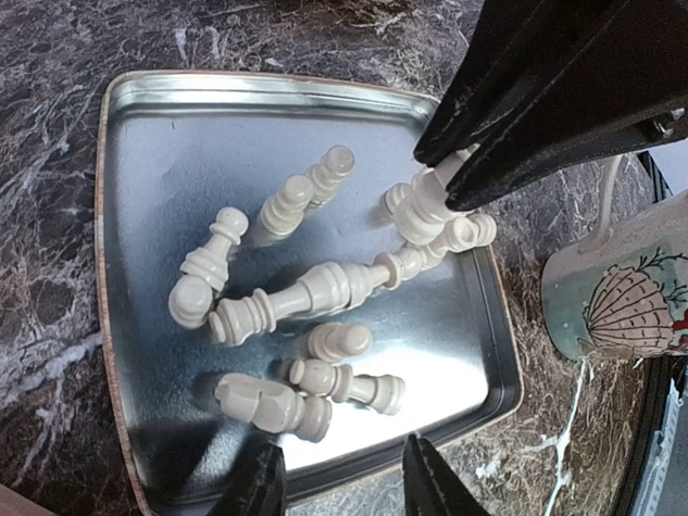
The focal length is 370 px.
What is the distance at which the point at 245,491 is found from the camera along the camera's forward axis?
67 mm

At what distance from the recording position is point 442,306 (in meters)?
0.168

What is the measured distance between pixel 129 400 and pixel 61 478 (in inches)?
1.61

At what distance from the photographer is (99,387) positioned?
0.330ft

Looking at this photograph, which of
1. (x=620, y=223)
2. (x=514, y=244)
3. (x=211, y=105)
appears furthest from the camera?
(x=514, y=244)

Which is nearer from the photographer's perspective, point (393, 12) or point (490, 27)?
point (490, 27)

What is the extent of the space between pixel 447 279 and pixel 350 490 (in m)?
0.104

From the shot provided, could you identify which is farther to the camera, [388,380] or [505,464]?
[505,464]

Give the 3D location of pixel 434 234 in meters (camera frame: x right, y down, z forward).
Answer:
(0.029, -0.008, 0.118)

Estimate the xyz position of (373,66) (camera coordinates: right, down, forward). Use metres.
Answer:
(0.017, -0.110, 0.195)

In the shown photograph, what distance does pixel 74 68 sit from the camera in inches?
4.74

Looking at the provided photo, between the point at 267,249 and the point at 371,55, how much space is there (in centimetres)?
13.6

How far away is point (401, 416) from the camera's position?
0.473 feet

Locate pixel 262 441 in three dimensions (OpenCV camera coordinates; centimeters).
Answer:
(-2.9, 6.5, 11.9)

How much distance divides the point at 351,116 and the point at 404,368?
0.121m

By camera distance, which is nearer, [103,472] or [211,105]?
[103,472]

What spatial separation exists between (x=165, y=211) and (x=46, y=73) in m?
0.093

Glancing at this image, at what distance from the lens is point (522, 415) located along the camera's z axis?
175 mm

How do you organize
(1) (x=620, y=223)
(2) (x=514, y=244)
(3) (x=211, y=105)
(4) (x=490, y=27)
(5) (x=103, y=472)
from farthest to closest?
(2) (x=514, y=244), (1) (x=620, y=223), (3) (x=211, y=105), (5) (x=103, y=472), (4) (x=490, y=27)

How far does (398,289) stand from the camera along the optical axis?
6.30 inches

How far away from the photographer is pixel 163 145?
13.1cm

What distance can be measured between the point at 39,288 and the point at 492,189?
0.144 m

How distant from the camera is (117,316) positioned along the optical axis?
10.9cm
